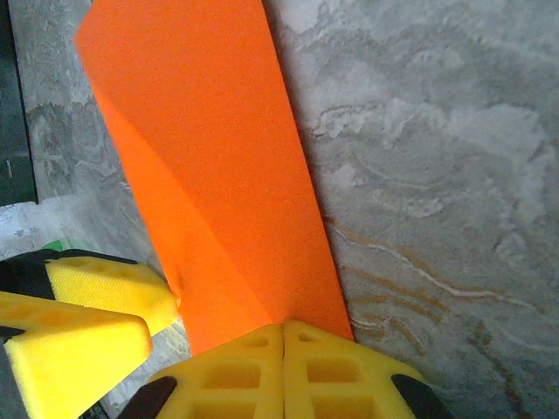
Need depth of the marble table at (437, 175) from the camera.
approximately 56 mm

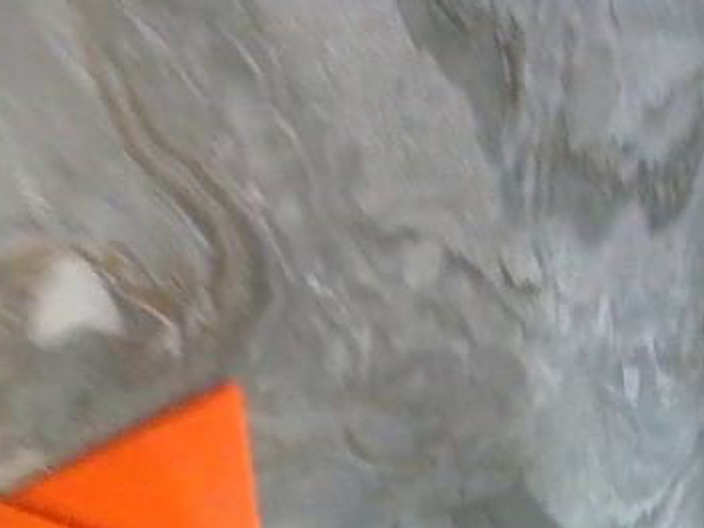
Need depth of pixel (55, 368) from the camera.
approximately 151 mm

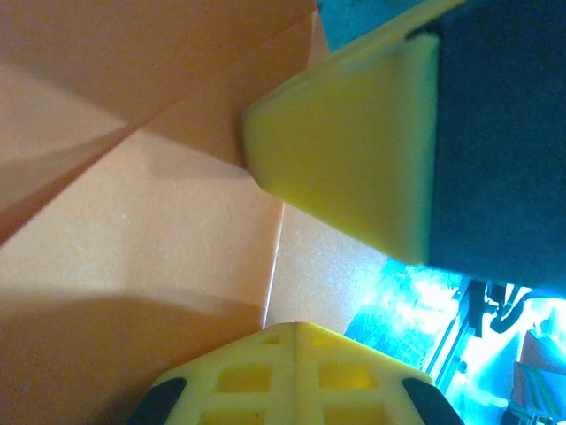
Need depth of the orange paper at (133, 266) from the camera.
approximately 60 mm

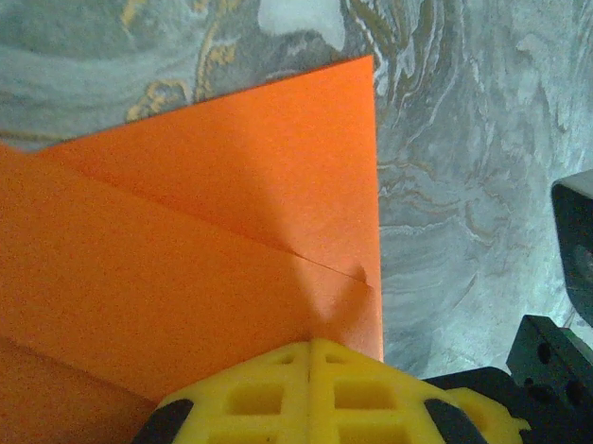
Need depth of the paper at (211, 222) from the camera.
approximately 63 mm

